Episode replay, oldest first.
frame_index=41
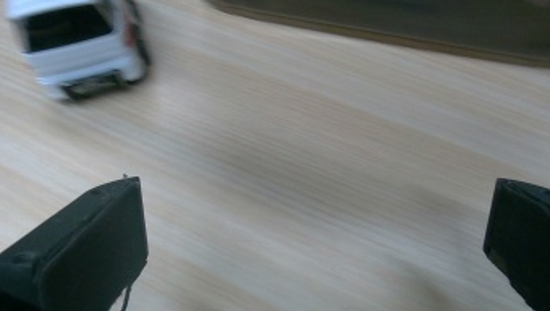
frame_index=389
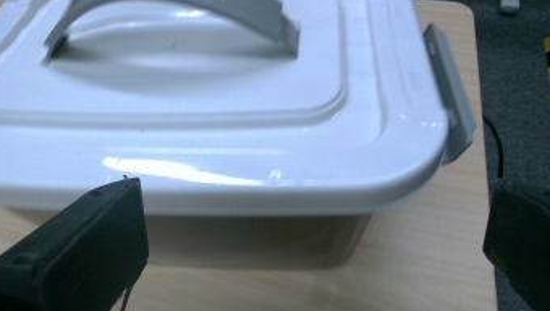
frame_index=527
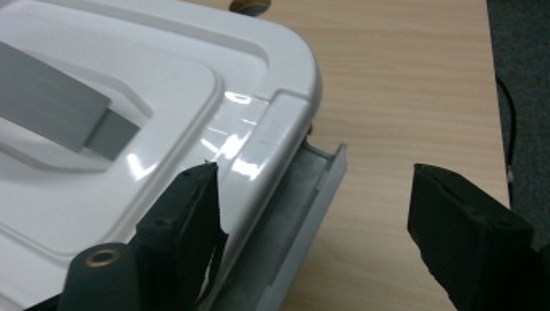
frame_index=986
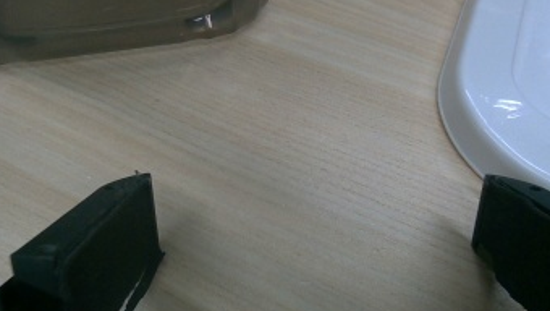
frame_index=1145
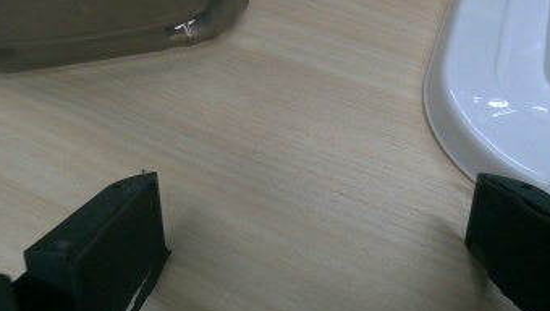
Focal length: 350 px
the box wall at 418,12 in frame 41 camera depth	0.165 metres
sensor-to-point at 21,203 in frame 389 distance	0.153 metres
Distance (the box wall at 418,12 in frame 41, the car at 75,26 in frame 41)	0.145 metres
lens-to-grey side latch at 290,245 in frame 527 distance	0.147 metres
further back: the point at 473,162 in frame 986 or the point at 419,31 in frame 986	the point at 419,31 in frame 986
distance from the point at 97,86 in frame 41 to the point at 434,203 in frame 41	0.137 metres
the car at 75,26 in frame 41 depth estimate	0.125 metres
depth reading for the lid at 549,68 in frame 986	0.117 metres
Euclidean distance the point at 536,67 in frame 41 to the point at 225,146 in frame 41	0.140 metres
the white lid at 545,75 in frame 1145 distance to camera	0.117 metres
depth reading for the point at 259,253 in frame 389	0.232 metres
